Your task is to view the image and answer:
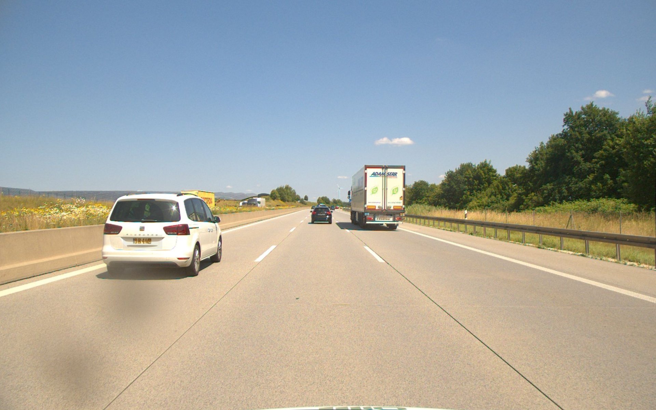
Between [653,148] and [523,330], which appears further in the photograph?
[653,148]

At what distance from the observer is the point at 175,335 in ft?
21.0

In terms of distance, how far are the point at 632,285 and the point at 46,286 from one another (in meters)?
11.2

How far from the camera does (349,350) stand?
5851mm

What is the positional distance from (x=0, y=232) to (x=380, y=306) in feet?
25.5

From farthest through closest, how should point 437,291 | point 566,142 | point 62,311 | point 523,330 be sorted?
point 566,142, point 437,291, point 62,311, point 523,330

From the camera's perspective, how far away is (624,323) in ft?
24.0

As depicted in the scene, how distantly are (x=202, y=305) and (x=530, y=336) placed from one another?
4658mm

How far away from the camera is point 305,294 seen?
370 inches

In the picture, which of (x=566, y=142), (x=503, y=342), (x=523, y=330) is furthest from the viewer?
(x=566, y=142)

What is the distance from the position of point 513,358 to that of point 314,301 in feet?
12.6

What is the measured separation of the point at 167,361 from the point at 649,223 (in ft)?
102

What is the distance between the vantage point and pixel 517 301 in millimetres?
9002

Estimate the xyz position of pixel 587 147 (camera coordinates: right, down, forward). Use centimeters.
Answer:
(2995, -610, 6504)

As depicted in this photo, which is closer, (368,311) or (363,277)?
(368,311)

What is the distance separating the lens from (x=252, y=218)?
4874 centimetres

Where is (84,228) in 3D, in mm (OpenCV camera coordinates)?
(-3771, 389, 8375)

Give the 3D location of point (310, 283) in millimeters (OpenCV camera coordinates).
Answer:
(-451, 1514, 10678)

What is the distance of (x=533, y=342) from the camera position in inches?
249

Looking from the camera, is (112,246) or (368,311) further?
(112,246)

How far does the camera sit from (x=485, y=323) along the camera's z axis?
7269 mm

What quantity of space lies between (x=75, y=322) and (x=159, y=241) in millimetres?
2183

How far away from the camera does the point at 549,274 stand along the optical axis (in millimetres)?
12642
